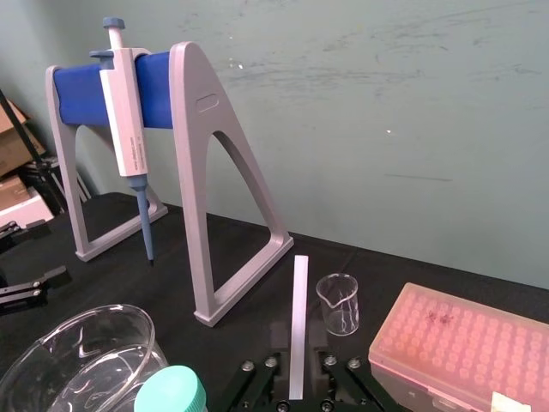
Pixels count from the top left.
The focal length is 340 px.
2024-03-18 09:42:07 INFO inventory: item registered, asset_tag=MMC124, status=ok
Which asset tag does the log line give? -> Asset tag MMC124
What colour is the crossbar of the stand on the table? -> The crossbar of the stand is blue.
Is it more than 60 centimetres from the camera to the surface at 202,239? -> Nope
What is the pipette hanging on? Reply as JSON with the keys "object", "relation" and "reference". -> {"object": "pipette", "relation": "on", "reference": "stand"}
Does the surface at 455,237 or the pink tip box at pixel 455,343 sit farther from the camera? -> The surface at 455,237
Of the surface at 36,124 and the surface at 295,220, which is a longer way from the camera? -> The surface at 36,124
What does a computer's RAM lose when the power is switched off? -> The data stored in it
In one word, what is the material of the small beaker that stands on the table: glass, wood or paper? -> Glass
